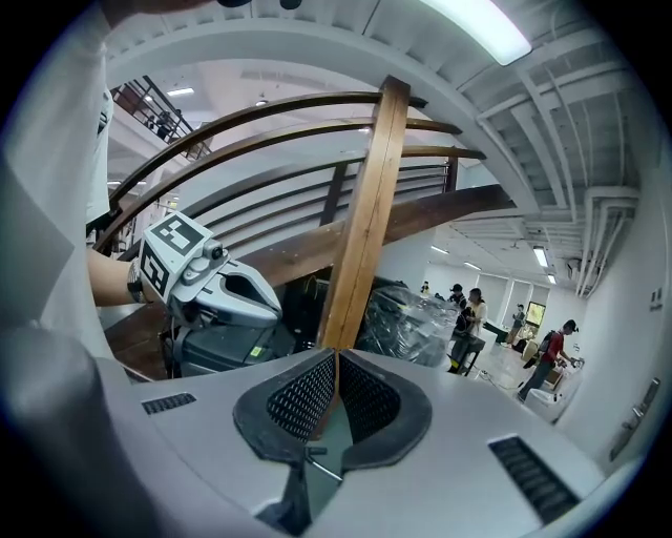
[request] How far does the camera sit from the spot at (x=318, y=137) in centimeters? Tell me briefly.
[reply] Estimated at 177.4 cm.
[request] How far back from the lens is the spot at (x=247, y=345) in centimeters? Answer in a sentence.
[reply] It's about 67.1 cm away.
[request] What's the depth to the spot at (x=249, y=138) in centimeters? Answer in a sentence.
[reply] The camera is 49.9 cm from the spot at (x=249, y=138).
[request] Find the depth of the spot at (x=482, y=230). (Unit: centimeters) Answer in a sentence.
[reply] That's 276.5 cm.
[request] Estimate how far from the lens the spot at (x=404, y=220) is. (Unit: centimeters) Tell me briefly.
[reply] 83.6 cm.
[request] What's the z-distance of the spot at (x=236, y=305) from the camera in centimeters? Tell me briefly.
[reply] Maybe 17.5 cm.
